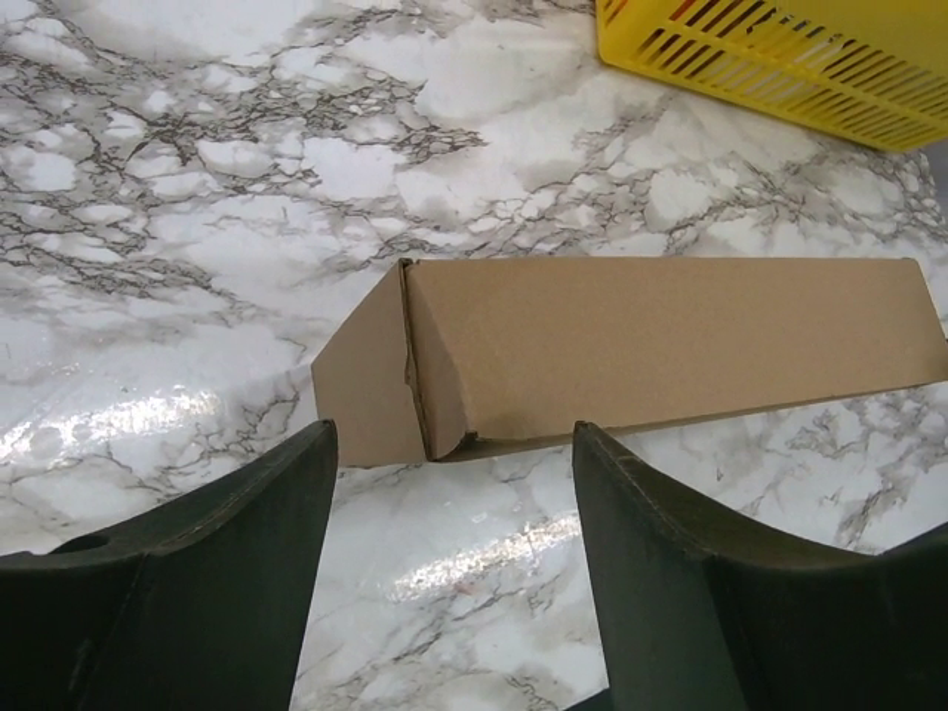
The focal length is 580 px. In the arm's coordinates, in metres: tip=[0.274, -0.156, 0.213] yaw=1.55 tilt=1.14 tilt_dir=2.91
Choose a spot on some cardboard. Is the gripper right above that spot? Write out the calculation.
Cardboard: at (468, 359)
Where the gripper would land: (405, 447)
Gap right in the picture ~ 0.009 m
Gap up in the picture ~ 0.024 m
Picture right, in the arm's axes = (cos(yaw), sin(yaw)) = (cos(1.55), sin(1.55)) = (0.021, 1.000)
Picture up, in the arm's axes = (-sin(yaw), cos(yaw)) = (-1.000, 0.021)
Move = gap right * picture right + gap up * picture up = 0.009 * (0.021, 1.000) + 0.024 * (-1.000, 0.021) = (-0.024, 0.010) m
Target = tip + move = (0.274, -0.156) + (-0.024, 0.010) = (0.250, -0.146) m
Distance to move = sqrt((-0.024)**2 + 0.010**2) = 0.026 m
Lined up (within 0.02 m)? 0.026 >= 0.02, so no
